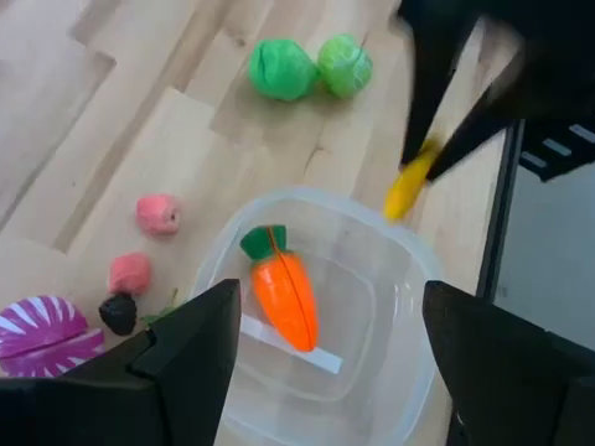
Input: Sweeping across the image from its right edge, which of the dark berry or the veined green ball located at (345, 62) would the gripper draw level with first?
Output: the veined green ball
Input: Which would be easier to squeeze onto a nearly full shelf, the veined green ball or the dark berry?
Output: the dark berry
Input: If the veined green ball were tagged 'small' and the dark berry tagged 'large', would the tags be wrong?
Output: yes
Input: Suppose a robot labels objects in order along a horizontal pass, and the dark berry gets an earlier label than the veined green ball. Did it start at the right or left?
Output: left
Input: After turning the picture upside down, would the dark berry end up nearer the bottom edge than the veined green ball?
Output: no
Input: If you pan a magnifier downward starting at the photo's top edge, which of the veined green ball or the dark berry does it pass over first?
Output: the veined green ball
